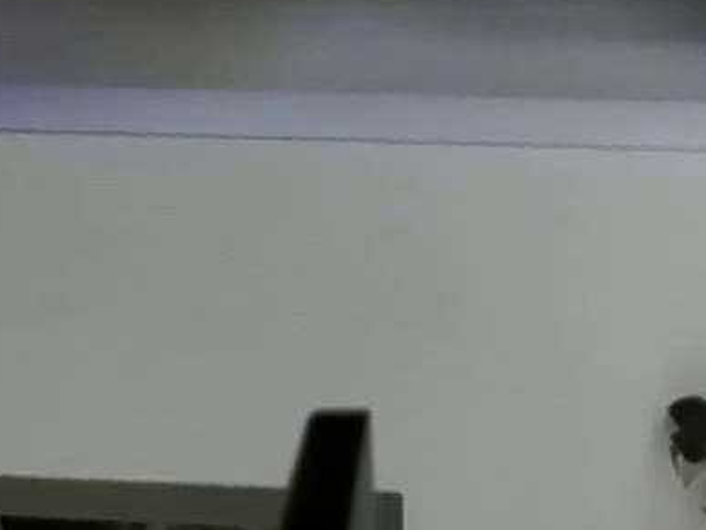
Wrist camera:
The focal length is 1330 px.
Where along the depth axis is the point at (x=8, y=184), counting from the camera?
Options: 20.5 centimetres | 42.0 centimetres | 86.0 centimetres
42.0 centimetres
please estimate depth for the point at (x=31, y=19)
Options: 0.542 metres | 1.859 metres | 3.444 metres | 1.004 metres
0.542 metres
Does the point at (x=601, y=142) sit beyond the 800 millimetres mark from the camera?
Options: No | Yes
No
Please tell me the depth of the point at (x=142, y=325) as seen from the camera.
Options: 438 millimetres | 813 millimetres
438 millimetres
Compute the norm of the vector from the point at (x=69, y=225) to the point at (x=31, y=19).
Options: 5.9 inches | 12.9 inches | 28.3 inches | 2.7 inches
5.9 inches
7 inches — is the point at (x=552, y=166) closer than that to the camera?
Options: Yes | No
No
